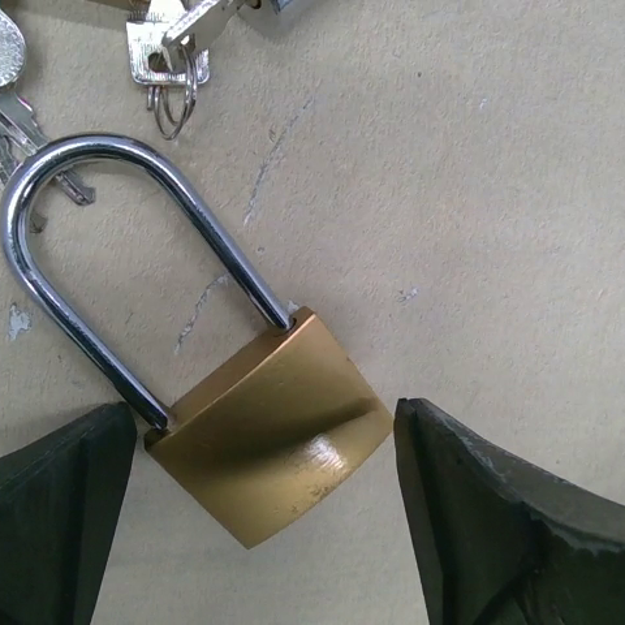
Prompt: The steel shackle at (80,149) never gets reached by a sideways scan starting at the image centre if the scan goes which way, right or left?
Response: right

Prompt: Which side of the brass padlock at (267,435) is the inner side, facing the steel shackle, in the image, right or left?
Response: left

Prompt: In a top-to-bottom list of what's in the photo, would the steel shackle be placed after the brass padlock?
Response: no

